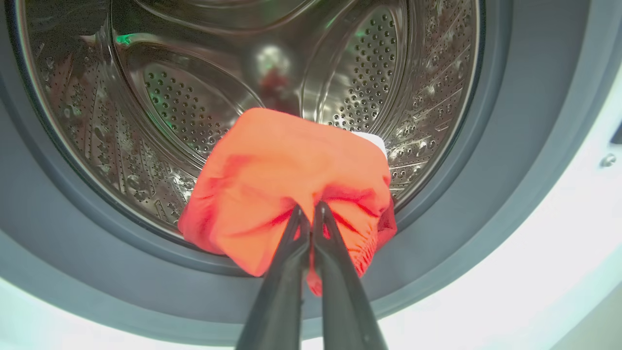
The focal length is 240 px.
The estimated distance from the steel drum at column 184, row 96 to the spot at pixel column 488, row 119 is 44.9 cm.
Comparing the spot at pixel column 206, row 332 and the steel drum at column 184, row 96, the more distant object is the steel drum at column 184, row 96.
The photo places the spot at pixel column 488, row 119 at a depth of 15.1 cm.
